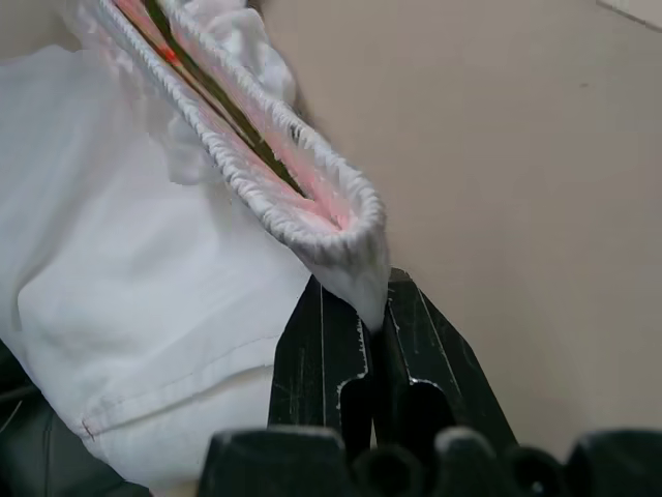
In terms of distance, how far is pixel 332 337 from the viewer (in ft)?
0.208

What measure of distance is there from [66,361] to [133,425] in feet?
0.167

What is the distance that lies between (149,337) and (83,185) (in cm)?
10.3

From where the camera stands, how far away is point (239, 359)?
0.497 ft

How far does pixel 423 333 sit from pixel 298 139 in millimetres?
46

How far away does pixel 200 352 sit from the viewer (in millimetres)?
159

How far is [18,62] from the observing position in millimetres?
284

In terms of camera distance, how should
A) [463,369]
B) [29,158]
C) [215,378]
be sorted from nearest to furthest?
[463,369] → [215,378] → [29,158]

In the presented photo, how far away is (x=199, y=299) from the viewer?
172 mm

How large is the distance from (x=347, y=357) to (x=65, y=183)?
0.220 metres

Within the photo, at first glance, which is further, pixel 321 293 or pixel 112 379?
pixel 112 379

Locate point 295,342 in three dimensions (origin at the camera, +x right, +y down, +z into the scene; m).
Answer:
(-0.005, 0.015, 0.063)

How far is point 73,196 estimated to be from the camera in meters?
0.217

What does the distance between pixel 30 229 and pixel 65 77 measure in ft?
0.338

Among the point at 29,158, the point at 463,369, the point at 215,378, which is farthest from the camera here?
the point at 29,158

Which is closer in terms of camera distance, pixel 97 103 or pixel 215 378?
pixel 215 378

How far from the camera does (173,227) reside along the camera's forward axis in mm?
194

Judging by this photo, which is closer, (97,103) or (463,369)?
(463,369)

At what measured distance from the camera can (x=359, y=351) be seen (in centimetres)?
6.2

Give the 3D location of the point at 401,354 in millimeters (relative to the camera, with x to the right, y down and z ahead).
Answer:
(11, 16, 62)

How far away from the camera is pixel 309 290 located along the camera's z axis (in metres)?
0.071

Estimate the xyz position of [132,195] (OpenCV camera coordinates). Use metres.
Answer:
(-0.100, -0.027, 0.211)

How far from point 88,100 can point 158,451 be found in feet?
0.656
